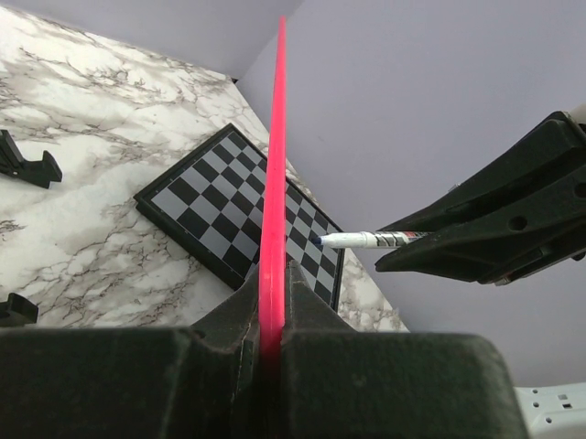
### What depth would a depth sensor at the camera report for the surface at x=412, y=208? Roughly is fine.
0.74 m

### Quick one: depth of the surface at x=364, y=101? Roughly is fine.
0.75 m

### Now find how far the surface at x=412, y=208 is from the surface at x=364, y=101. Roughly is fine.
0.25 m

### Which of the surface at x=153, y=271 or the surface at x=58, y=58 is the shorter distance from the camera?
The surface at x=153, y=271

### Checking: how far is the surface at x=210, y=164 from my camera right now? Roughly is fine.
0.53 m

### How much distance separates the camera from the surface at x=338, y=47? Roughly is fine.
0.76 m

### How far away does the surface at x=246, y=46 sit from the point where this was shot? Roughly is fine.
0.81 m

